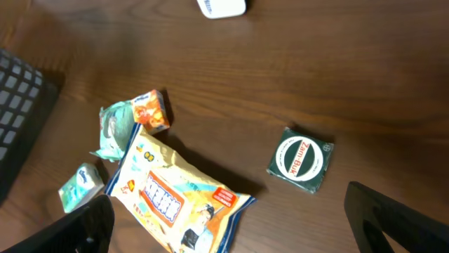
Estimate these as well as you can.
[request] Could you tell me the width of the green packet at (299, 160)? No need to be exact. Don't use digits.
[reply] Six centimetres.
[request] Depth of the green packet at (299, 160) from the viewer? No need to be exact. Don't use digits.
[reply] Twenty-eight centimetres.
